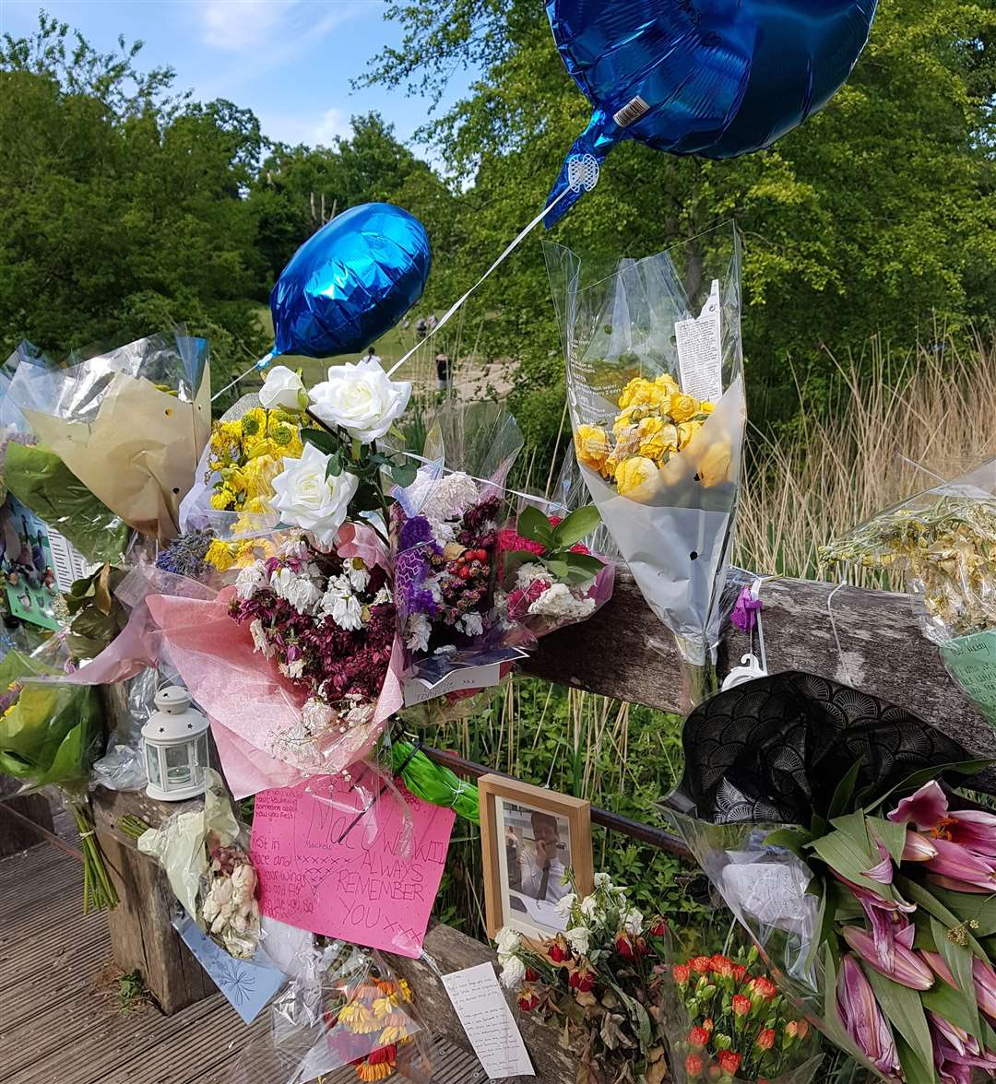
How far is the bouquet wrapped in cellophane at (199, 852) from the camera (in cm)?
171.8
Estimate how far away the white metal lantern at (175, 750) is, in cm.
190.2
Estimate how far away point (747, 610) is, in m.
1.073
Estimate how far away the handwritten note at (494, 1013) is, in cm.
139.3
